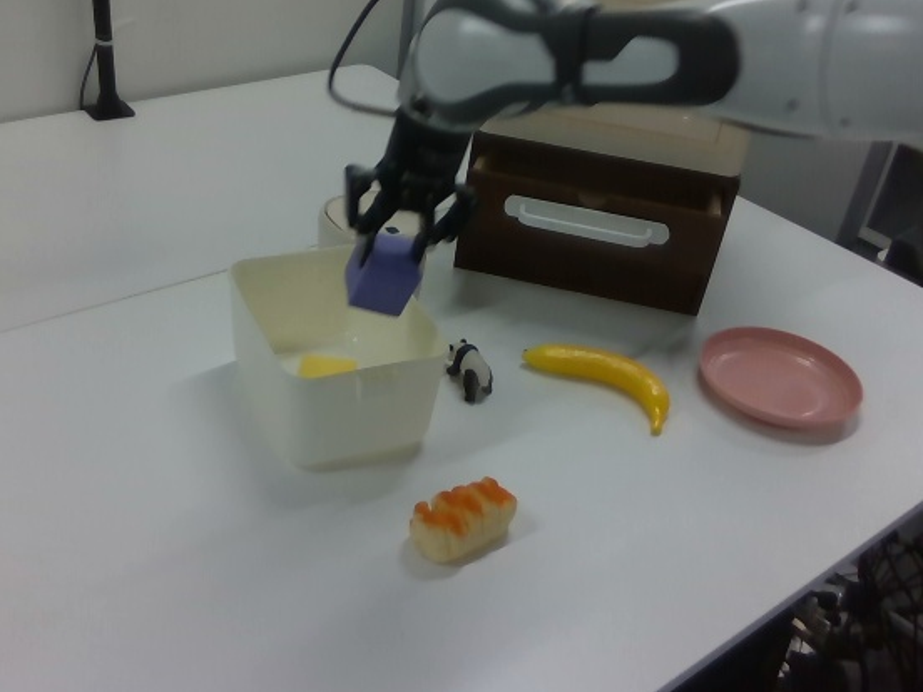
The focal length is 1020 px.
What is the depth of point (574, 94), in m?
0.72
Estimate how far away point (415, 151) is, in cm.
94.4
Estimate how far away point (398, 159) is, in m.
0.96
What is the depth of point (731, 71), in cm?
66.3
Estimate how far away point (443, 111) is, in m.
0.80
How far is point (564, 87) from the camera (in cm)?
72.2
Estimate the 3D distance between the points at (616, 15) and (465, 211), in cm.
34.4
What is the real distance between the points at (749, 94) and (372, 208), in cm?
43.5
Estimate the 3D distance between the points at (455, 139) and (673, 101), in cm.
29.0
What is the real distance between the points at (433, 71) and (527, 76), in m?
0.08
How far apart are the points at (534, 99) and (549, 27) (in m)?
0.05
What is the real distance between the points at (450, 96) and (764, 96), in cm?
22.8
